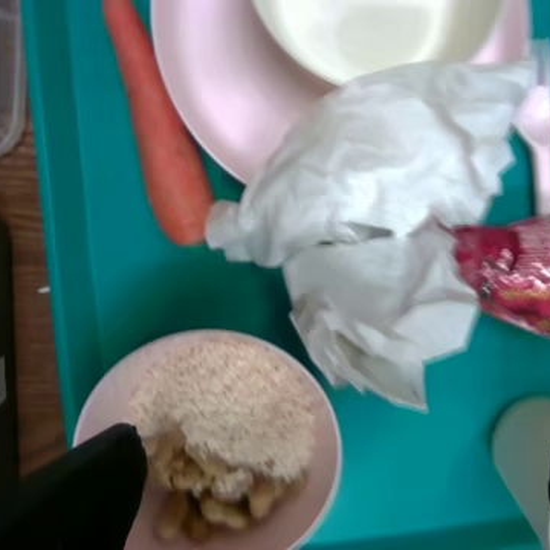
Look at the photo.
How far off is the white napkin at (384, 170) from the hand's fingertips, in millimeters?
The straight-line distance between the gripper tips and the white napkin at (384, 170) is 146mm.
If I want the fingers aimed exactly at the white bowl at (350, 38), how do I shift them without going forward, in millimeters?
Getting the TCP in line with the white bowl at (350, 38) takes 1mm right and 70mm up.
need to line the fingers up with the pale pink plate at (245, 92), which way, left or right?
The side of the gripper that the pale pink plate at (245, 92) is on is the left.
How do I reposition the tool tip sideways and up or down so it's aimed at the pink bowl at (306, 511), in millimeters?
Getting the TCP in line with the pink bowl at (306, 511) takes 21mm left and 137mm down.
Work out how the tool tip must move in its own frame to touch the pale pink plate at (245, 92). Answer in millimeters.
The hand-frame displacement from the fingertips to the pale pink plate at (245, 92) is 53mm left, 46mm up and 195mm forward.
